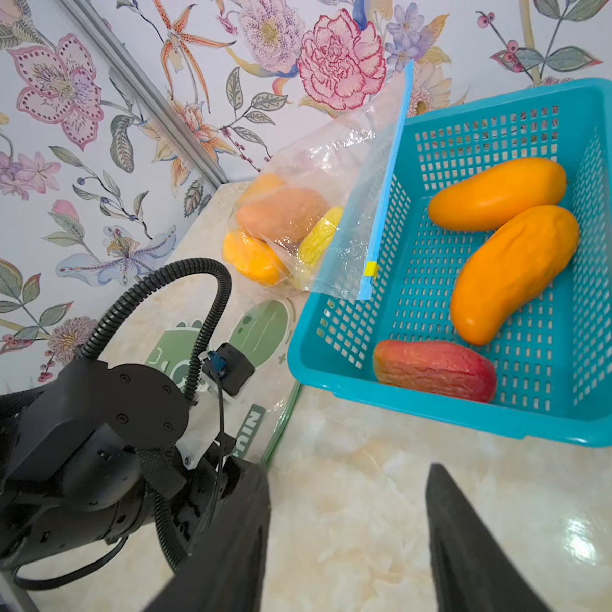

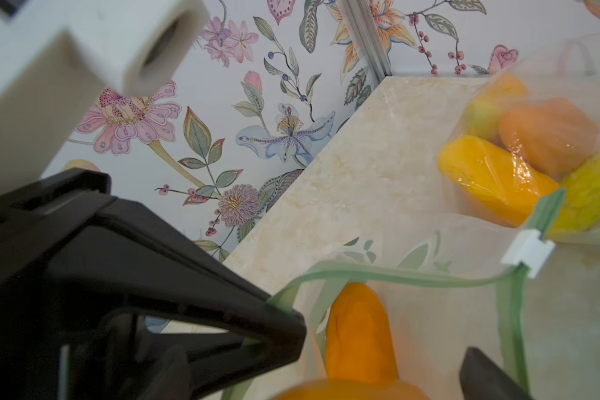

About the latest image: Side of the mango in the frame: right.
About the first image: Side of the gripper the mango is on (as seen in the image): right
